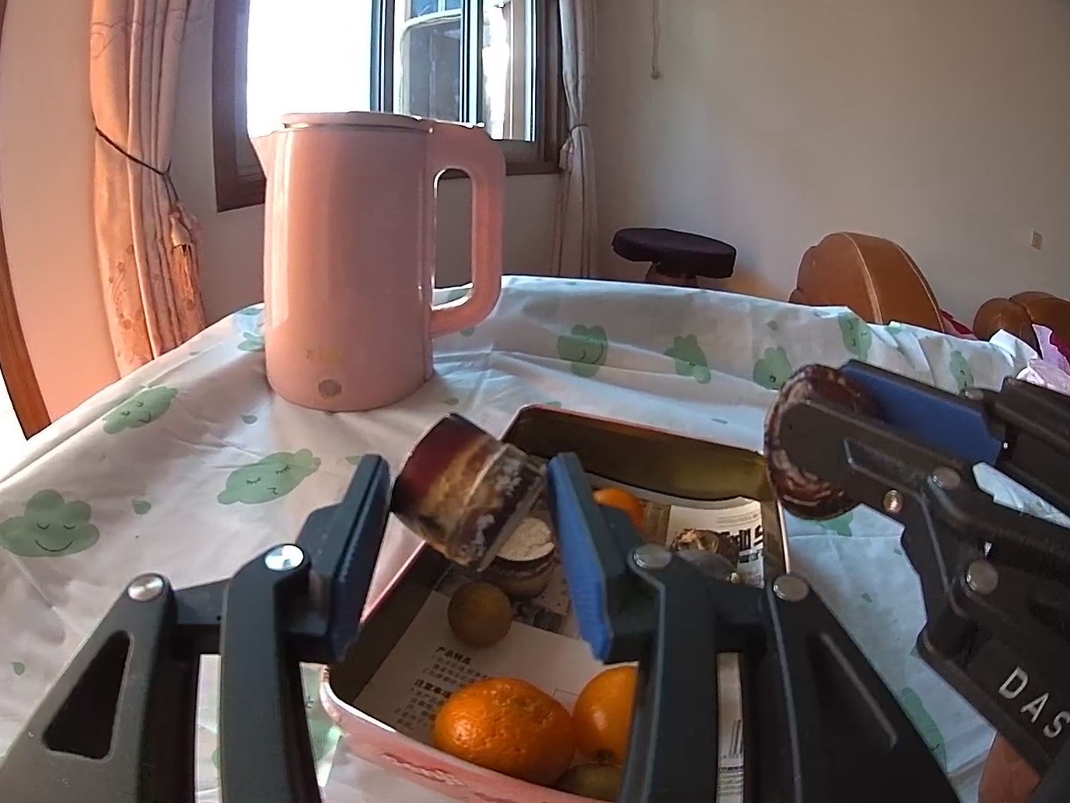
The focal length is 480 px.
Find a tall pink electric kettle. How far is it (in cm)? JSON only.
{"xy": [354, 318], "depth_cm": 33.2}
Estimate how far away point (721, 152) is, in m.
2.079
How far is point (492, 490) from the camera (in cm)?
10.7
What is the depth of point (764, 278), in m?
2.155
